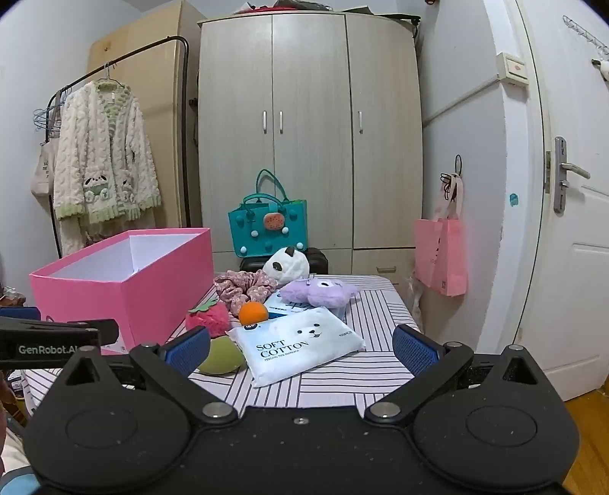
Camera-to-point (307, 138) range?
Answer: About 118.3 cm
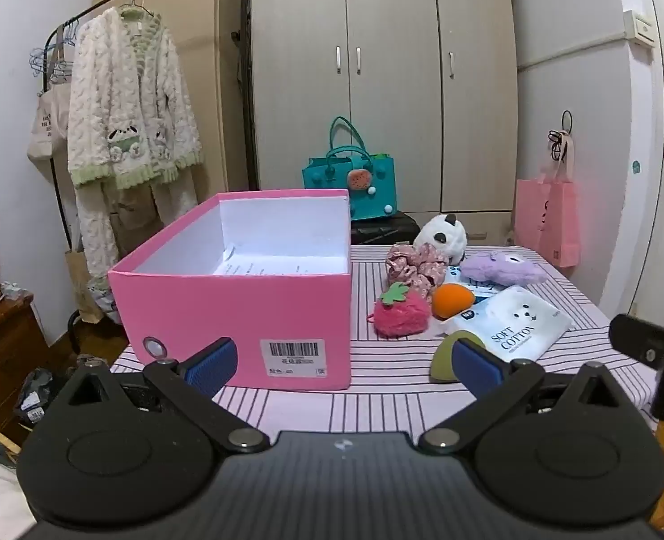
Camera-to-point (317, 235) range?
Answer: About 51.3 cm
